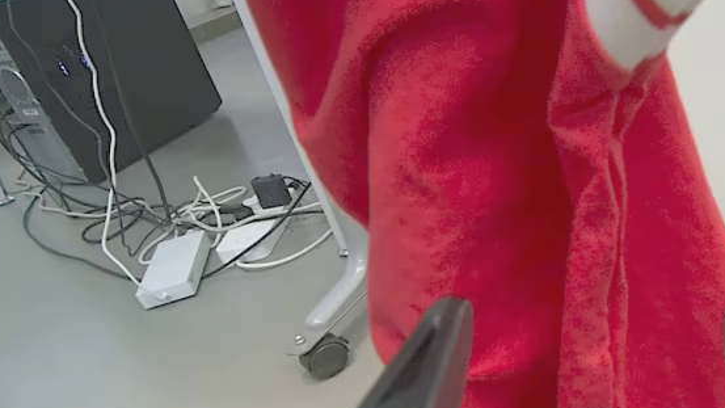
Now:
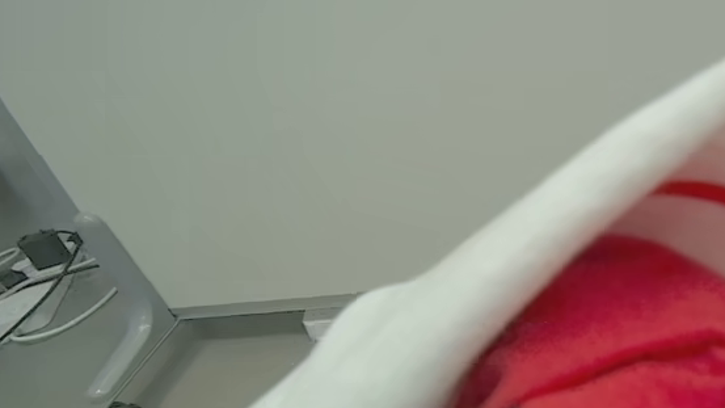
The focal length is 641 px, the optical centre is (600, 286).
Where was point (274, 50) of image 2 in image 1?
hidden
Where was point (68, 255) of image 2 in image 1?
[291, 198]
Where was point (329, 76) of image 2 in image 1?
hidden
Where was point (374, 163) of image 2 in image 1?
hidden
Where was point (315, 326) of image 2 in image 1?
hidden
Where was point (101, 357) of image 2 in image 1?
[312, 292]
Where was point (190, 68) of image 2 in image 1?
hidden
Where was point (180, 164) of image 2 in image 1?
hidden
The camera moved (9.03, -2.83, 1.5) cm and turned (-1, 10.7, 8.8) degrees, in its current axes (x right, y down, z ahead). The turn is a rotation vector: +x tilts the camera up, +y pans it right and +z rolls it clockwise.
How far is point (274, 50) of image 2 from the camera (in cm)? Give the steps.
Match in image 1: hidden, so can't triangulate
Estimated depth ~ 65.8 cm
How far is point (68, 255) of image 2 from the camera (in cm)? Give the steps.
Match in image 1: (291, 198)
Lens distortion: too large to triangulate
Estimated depth ~ 121.8 cm
